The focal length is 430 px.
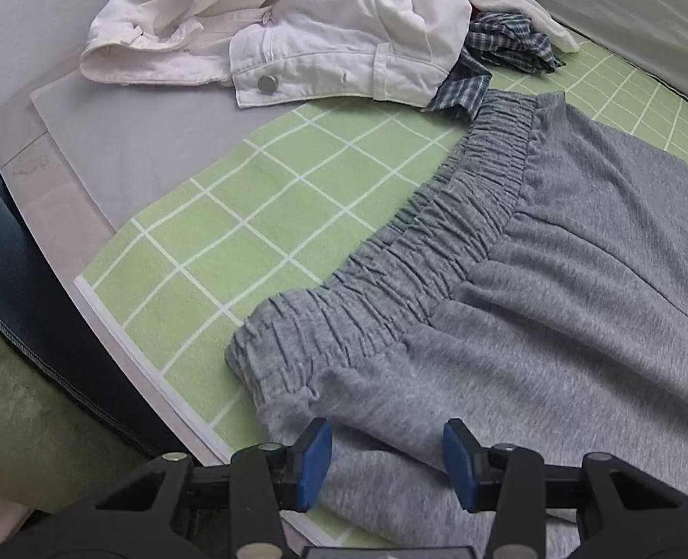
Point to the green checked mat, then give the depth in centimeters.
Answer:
(225,229), 24.8 centimeters

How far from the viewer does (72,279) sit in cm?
23.3

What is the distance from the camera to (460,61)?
0.327 metres

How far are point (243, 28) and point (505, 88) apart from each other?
0.247 meters

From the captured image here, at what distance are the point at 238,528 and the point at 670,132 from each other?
0.522 metres

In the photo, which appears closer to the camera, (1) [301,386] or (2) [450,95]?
(1) [301,386]

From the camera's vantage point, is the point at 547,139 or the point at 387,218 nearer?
the point at 387,218

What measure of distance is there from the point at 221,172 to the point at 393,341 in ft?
0.534

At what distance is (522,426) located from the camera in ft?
0.586

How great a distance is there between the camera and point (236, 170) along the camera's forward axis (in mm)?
276

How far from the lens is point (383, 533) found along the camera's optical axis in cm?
14.8

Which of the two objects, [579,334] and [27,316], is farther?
[27,316]

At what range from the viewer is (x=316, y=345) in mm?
189

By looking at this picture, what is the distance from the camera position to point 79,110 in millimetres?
325

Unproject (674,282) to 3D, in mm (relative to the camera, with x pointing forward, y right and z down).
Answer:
(231, 220, -5)

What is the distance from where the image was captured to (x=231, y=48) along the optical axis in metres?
0.329

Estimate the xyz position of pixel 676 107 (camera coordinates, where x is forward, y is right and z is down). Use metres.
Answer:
(0.403, 0.412, -0.238)

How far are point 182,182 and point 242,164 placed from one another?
0.042 metres
